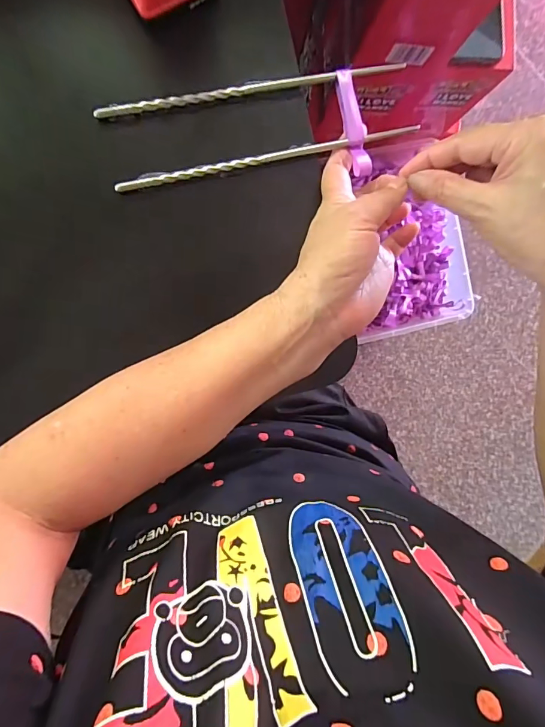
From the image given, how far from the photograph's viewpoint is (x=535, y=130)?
0.710ft

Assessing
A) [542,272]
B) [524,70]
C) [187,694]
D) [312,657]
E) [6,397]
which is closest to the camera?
[187,694]

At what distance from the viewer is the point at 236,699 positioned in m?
0.165

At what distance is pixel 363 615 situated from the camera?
20.2cm

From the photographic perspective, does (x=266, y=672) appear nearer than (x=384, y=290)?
Yes

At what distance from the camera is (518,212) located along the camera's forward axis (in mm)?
221

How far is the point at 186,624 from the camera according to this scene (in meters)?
0.198

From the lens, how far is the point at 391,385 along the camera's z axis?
1.129 meters

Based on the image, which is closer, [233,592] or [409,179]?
[233,592]

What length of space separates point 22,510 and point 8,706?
8.5 cm

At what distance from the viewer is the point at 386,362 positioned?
1124 millimetres

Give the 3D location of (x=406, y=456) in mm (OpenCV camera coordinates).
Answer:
(371, 258, 1131)

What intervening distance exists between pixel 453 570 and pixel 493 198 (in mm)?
209

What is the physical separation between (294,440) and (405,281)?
41.9cm

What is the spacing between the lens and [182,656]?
0.184 meters

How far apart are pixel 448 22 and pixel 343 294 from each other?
0.352 m

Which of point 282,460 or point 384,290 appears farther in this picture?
point 282,460

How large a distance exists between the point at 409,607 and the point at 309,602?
5.0 centimetres

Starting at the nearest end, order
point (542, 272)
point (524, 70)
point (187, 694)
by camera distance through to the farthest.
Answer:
1. point (187, 694)
2. point (542, 272)
3. point (524, 70)

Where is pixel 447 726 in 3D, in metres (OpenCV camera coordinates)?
(0.068, 0.141, 0.158)

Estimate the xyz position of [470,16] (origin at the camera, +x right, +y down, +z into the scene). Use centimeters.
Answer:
(18.8, -32.9, 38.7)

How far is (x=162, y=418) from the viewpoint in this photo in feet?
0.772

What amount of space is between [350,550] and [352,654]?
0.050m
